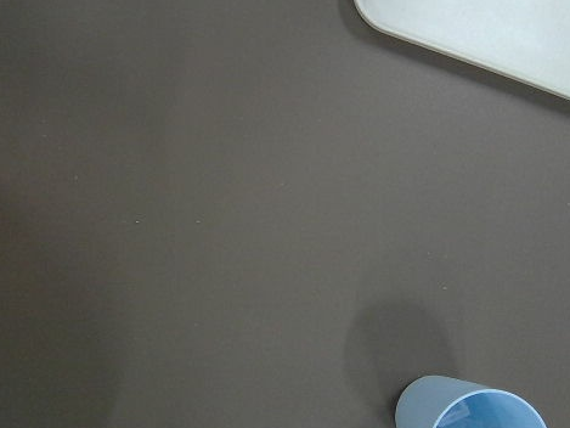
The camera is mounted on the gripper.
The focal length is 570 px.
The camera is separated from point (x=220, y=240) by 15.6 inches.
The distance between the lens and point (x=236, y=89) is 15.9 inches.
The camera depth at point (x=263, y=281) is 15.7 inches.
Point (x=29, y=114) appears at a camera distance of 15.0 inches.
